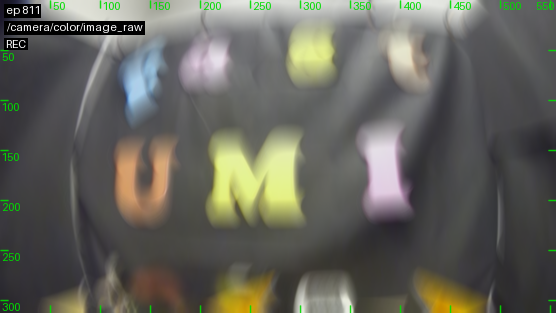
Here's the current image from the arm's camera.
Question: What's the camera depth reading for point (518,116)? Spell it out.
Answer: Sixty centimetres.

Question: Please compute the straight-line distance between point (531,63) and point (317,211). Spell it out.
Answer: Ninety-eight centimetres.

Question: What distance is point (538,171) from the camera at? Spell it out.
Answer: Fifty-one centimetres.

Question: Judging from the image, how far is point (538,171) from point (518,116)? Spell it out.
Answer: Twenty-four centimetres.

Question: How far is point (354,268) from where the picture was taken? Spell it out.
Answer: Seventy-eight centimetres.

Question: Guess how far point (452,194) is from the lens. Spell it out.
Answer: Seventy-eight centimetres.

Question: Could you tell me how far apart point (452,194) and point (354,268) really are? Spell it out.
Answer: Forty-seven centimetres.

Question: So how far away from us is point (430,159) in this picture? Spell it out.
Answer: Eighty-three centimetres.

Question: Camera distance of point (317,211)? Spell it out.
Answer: Eighty-six centimetres.

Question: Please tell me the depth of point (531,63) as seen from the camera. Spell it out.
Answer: Fifty centimetres.

